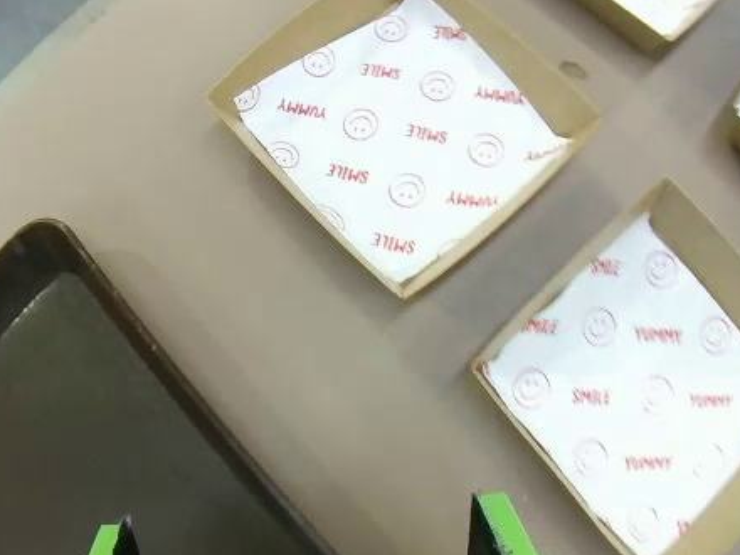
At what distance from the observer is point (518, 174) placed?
29.5 centimetres

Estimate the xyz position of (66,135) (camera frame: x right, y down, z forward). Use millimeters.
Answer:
(-175, -87, 321)

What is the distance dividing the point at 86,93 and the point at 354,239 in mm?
188

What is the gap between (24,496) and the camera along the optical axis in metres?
0.28

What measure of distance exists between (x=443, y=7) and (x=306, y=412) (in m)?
0.22

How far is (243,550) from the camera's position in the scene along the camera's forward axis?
0.26 metres

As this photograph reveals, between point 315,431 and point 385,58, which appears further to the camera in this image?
point 385,58

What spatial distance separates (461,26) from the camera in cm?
30.9

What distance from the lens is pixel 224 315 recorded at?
0.953 feet

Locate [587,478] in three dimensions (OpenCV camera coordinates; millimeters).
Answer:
(104, 91, 262)

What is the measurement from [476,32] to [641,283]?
5.98 inches

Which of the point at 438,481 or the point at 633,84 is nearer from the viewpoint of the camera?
the point at 438,481

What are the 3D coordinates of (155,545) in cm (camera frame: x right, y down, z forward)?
(-10.4, 13.1, 26.6)

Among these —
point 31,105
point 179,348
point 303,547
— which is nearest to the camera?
point 303,547

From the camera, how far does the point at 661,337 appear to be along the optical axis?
0.901 feet

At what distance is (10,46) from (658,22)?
166.1 cm

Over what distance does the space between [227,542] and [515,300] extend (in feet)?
0.58

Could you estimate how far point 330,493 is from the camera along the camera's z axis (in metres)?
0.27

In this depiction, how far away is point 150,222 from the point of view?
30.4 centimetres

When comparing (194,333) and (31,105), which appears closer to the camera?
(194,333)

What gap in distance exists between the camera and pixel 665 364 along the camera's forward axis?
272 millimetres

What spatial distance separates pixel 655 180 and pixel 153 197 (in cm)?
26.2

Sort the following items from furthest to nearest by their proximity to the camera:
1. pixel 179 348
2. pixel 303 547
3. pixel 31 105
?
pixel 31 105, pixel 179 348, pixel 303 547
